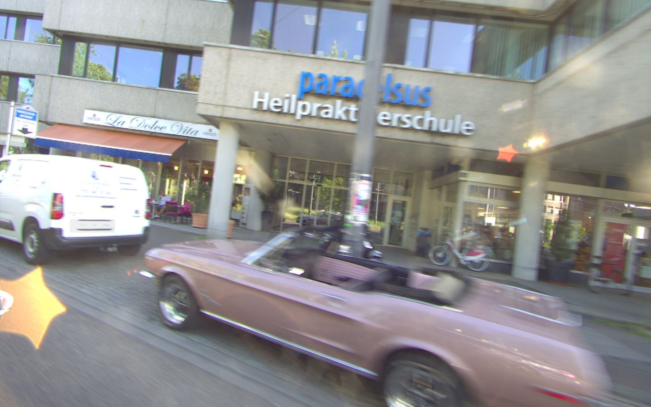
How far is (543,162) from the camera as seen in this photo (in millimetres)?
9876

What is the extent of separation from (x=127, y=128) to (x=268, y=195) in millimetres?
6640

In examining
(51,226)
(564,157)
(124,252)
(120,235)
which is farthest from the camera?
(564,157)

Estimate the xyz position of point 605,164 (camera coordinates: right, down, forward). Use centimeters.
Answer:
(772, -129, 928)

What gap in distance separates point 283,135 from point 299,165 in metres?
7.34

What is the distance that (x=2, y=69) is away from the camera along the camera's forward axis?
2194 centimetres

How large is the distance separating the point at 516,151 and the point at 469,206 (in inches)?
217

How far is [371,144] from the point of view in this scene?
6.91 meters

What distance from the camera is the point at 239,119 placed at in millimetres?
9697

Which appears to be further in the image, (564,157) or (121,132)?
(121,132)

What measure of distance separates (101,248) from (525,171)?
11.4 meters

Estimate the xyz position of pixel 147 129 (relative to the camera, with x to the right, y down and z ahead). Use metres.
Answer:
(-7.73, -3.46, 14.41)

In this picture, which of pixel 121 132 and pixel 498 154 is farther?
pixel 121 132

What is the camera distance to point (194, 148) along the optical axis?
51.7 feet

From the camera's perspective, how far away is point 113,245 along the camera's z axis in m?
5.96

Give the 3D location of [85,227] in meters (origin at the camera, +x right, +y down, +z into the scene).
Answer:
(-4.13, 0.25, 5.71)

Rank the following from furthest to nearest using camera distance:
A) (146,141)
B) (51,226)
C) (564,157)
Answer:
(146,141), (564,157), (51,226)

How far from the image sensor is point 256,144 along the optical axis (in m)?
13.5

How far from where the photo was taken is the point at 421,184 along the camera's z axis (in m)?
14.7

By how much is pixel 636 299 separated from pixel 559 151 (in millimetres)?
4378

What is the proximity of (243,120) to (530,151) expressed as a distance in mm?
8188

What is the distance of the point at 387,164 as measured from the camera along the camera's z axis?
14.3 metres

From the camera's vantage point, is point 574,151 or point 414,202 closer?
point 574,151
